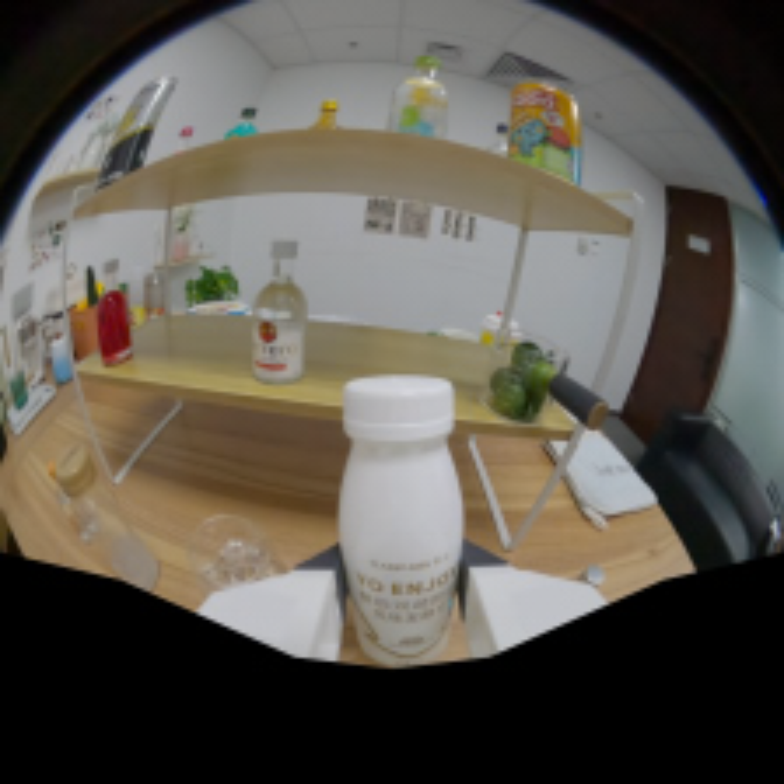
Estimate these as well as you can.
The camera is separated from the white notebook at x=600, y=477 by 0.376 meters.
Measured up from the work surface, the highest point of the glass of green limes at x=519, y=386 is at 0.214 meters.
